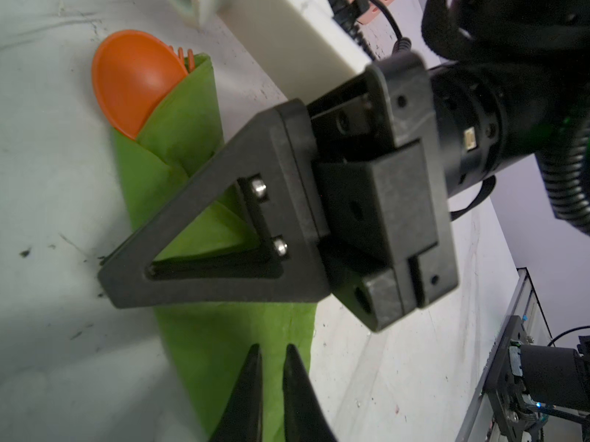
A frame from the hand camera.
If I flick the orange spoon bowl seen at <135, 80> sideways toward whichever left-or-right border of the image is closest, does it go left or right?
(A) right (B) left

(B)

Should a centred tool travel towards or away from the left side of the frame to grab the orange spoon bowl seen at <135, 80>?
(A) away from (B) towards

(B)

